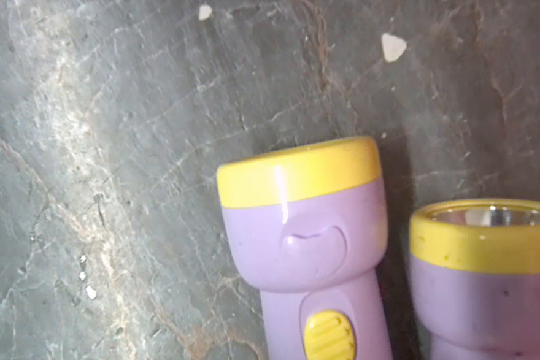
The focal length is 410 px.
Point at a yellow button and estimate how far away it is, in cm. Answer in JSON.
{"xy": [320, 324], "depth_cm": 10.5}
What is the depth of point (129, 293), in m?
0.141
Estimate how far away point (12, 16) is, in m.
0.132
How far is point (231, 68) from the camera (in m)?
0.137
